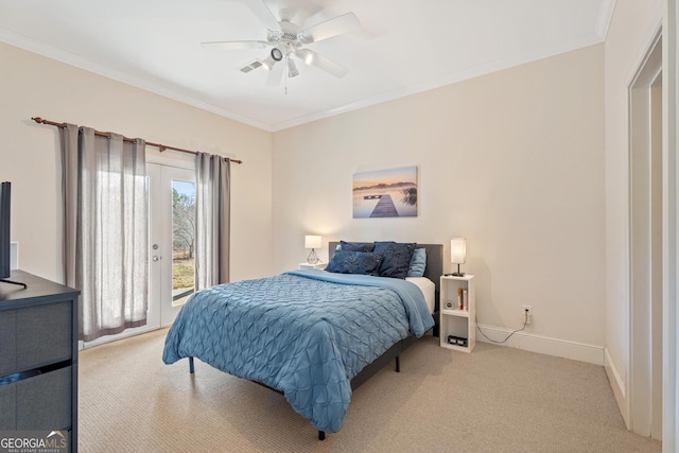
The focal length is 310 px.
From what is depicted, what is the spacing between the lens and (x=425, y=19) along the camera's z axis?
2.57 metres

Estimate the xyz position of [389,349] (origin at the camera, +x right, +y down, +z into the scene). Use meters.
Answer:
(0.40, 0.98, 2.49)

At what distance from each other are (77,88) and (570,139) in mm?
4839

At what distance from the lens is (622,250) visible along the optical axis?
6.93 feet

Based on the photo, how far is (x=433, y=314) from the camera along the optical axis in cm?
343

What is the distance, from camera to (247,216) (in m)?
4.90

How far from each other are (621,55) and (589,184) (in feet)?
3.50

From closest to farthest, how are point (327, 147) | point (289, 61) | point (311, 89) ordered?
point (289, 61), point (311, 89), point (327, 147)

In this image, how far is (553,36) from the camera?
2.82 meters

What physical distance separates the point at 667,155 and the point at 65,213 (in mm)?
4378

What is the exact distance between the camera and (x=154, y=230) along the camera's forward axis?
379 cm

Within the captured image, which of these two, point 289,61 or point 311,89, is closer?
point 289,61

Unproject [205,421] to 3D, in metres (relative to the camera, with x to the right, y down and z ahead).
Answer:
(-0.86, 1.25, 2.01)

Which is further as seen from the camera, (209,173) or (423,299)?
(209,173)

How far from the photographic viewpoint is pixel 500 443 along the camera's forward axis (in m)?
1.79

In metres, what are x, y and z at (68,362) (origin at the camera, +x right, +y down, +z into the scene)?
(-1.09, 0.54, 1.25)

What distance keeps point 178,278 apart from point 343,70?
10.5ft

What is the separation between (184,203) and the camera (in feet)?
13.4

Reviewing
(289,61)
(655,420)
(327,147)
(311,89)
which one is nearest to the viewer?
(655,420)

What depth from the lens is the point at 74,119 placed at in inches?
124

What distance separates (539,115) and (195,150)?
406 cm

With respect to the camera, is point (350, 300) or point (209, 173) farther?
point (209, 173)

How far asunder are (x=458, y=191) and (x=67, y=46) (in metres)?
4.17
